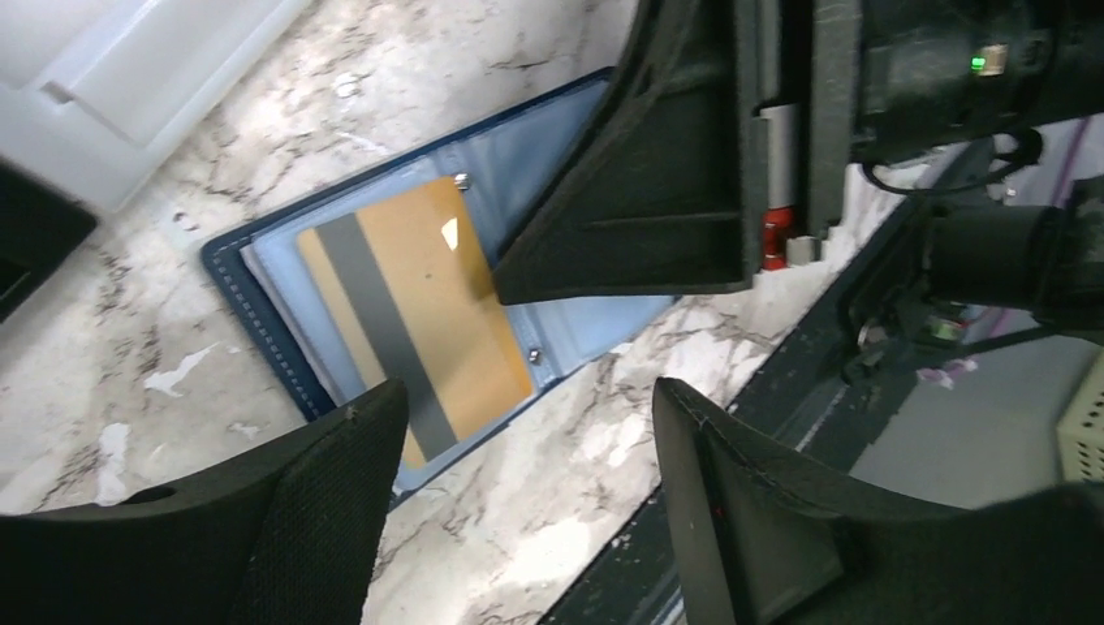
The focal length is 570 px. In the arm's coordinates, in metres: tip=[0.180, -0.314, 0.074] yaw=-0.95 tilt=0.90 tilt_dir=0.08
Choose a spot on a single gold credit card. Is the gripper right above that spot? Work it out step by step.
Single gold credit card: pixel (418, 313)
Spot straight below the gripper: (453, 356)
Offset right in the image ≈ -0.012 m
Offset up in the image ≈ 0.016 m
Image right, in the arm's axes = (cos(yaw), sin(yaw)) = (cos(-0.95), sin(-0.95)) = (0.582, -0.813)
Image up, in the arm's axes = (-sin(yaw), cos(yaw)) = (0.813, 0.582)
Move = offset right × image right + offset up × image up = -0.012 × (0.582, -0.813) + 0.016 × (0.813, 0.582) = (0.006, 0.019) m
Target = tip + move = (0.180, -0.314) + (0.006, 0.019) = (0.186, -0.295) m
Length of the move = √(0.006² + 0.019²) = 0.01992 m
Lined up (within 0.02 m)? 0.01992 < 0.02, so yes
